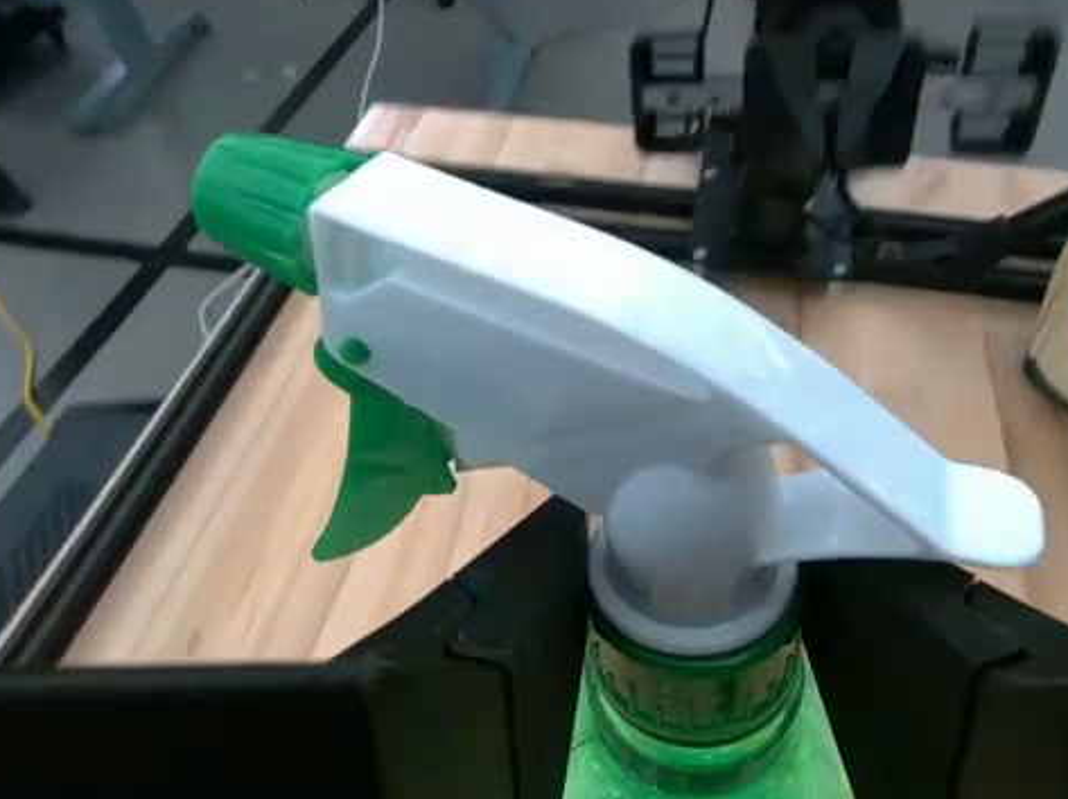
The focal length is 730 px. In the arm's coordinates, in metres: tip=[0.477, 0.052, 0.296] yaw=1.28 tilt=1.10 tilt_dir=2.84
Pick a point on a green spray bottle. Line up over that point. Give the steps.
Green spray bottle: at (527, 348)
Where the gripper would land: (694, 528)
Gap right in the image ~ -0.021 m
Gap up in the image ~ -0.008 m (measured parallel to the ground, though from here the point appears above the landing spot)
Image right, in the arm's axes = (cos(yaw), sin(yaw)) = (cos(1.28), sin(1.28)) = (0.287, 0.958)
Image up, in the arm's axes = (-sin(yaw), cos(yaw)) = (-0.958, 0.287)
Move = gap right * image right + gap up * image up = -0.021 * (0.287, 0.958) + (-0.008) * (-0.958, 0.287) = (0.002, -0.022) m
Goal = tip + move = (0.477, 0.052) + (0.002, -0.022) = (0.479, 0.030) m
Length of the move = sqrt(0.002**2 + (-0.022)**2) = 0.022 m
Lined up already (within 0.02 m)? 0.022 >= 0.02, so no
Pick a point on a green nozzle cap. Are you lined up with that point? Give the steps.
Green nozzle cap: at (263, 177)
Where the gripper would land: (694, 528)
Gap right in the image ~ -0.048 m
Gap up in the image ~ 0.008 m
Image right, in the arm's axes = (cos(yaw), sin(yaw)) = (cos(1.28), sin(1.28)) = (0.287, 0.958)
Image up, in the arm's axes = (-sin(yaw), cos(yaw)) = (-0.958, 0.287)
Move = gap right * image right + gap up * image up = -0.048 * (0.287, 0.958) + 0.008 * (-0.958, 0.287) = (-0.021, -0.044) m
Goal = tip + move = (0.477, 0.052) + (-0.021, -0.044) = (0.456, 0.008) m
Length of the move = sqrt((-0.021)**2 + (-0.044)**2) = 0.049 m
Lined up (within 0.02 m)? 0.049 >= 0.02, so no
